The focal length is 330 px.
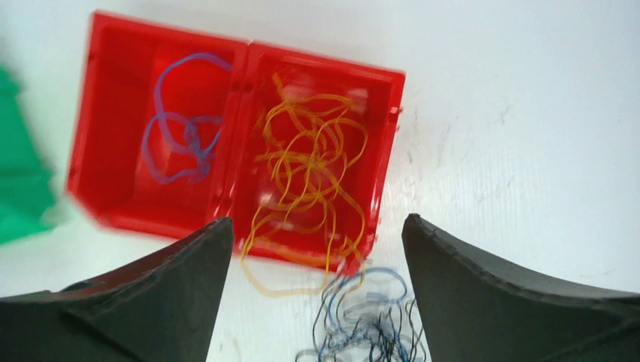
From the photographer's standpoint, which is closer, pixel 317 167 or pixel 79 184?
pixel 79 184

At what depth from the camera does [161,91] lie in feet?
1.039

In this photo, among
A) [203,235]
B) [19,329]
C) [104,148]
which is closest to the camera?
[19,329]

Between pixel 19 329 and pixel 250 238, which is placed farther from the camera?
pixel 250 238

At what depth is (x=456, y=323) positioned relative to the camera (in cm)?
9.0

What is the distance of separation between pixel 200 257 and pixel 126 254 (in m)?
0.279

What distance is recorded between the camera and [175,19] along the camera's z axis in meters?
0.319

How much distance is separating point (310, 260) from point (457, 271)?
0.679 feet

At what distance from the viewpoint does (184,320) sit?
3.69 inches

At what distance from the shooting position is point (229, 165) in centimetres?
24.6

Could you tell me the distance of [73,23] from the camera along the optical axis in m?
0.318

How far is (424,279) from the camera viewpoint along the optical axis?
0.384 ft

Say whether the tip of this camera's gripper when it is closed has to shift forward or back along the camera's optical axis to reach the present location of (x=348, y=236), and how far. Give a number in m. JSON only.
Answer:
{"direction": "forward", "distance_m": 0.132}

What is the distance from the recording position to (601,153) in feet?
1.104

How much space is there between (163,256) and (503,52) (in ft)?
1.197

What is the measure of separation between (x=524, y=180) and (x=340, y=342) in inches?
10.04

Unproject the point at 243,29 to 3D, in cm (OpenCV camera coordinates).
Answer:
(-7.5, -14.9, 32.2)

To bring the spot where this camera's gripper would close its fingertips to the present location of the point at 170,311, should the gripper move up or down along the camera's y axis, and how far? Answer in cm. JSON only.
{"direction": "down", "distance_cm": 1.8}

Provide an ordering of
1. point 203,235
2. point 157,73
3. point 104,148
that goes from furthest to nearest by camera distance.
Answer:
point 157,73 > point 104,148 > point 203,235

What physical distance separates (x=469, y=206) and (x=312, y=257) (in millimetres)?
174

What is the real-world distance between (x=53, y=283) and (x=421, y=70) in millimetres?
435

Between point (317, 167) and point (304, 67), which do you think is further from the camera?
point (317, 167)

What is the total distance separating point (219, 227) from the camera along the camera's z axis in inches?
4.94

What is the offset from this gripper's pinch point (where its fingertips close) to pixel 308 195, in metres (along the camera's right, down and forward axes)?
(-0.009, -0.002, 0.171)

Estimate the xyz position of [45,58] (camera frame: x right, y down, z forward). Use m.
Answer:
(-0.270, -0.119, 0.320)

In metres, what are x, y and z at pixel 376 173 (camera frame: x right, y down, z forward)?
(0.045, -0.005, 0.252)

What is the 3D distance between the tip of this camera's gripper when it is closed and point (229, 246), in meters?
0.040
